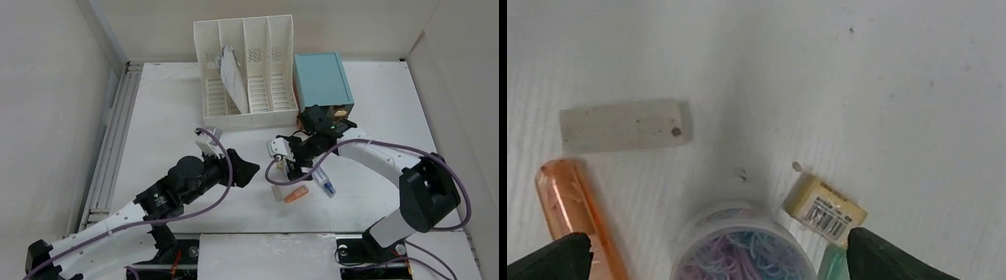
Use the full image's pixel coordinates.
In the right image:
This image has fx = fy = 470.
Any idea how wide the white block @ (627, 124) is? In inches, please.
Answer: 0.8
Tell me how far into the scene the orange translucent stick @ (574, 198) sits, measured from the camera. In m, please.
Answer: 0.214
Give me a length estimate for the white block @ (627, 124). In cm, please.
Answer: 6.0
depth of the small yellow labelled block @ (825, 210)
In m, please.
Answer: 0.220
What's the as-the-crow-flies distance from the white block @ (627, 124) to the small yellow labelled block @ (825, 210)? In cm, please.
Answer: 10.0
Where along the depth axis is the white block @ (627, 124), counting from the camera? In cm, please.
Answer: 20.9
